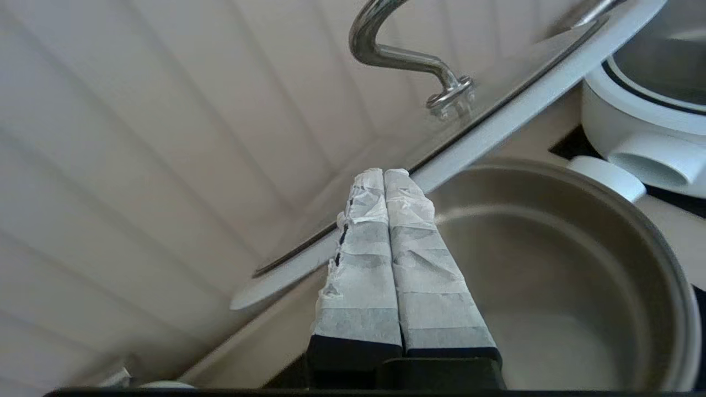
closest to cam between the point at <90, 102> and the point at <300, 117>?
the point at <90, 102>
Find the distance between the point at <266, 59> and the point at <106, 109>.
approximately 157 mm
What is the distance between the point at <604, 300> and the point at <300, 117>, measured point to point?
approximately 378 mm
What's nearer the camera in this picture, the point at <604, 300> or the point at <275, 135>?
the point at <604, 300>
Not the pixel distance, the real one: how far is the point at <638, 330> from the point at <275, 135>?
approximately 411 mm
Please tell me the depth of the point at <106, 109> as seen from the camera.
approximately 327 mm
